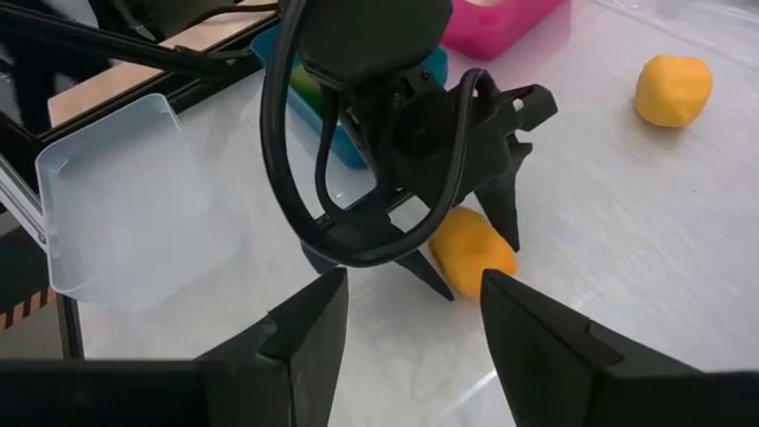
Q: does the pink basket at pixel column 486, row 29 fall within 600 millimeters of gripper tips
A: Yes.
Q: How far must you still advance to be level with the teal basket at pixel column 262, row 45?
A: The fingertips would come level with the teal basket at pixel column 262, row 45 after a forward move of 340 millimeters.
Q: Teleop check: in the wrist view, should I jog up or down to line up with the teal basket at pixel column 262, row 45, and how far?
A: Looking through the wrist camera, the vertical separation between the gripper's forward line and the teal basket at pixel column 262, row 45 is 81 millimeters up.
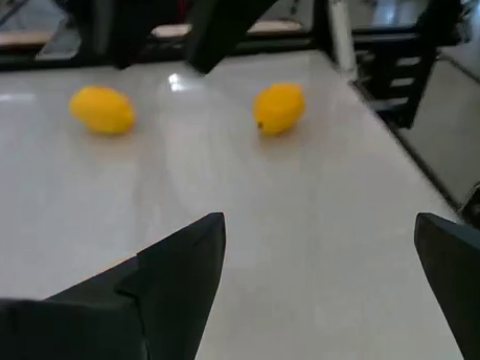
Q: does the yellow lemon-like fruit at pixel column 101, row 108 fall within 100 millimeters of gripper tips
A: No.
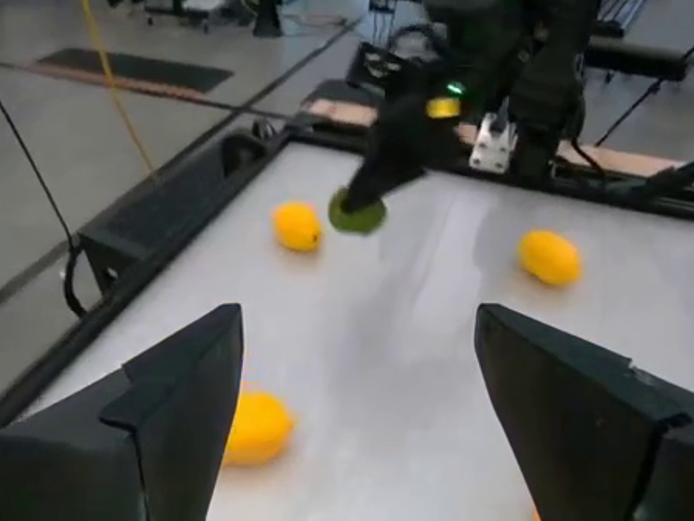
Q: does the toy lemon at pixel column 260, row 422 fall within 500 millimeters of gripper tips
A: Yes.
